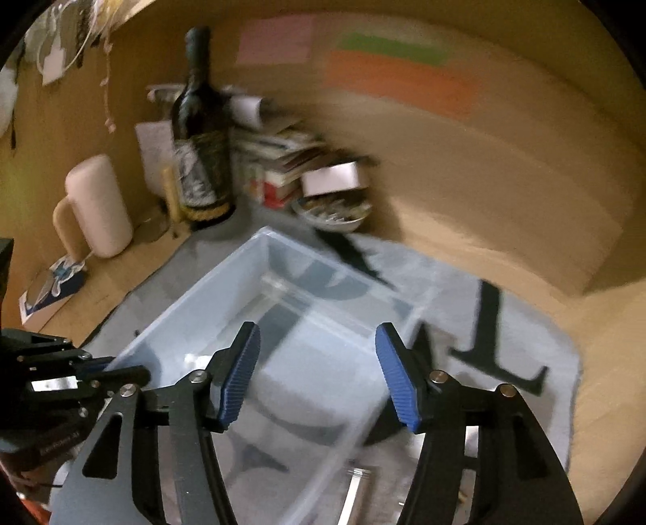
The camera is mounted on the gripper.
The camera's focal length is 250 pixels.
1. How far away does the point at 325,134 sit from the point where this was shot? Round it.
35 centimeters
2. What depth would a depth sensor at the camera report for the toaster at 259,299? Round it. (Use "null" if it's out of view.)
null
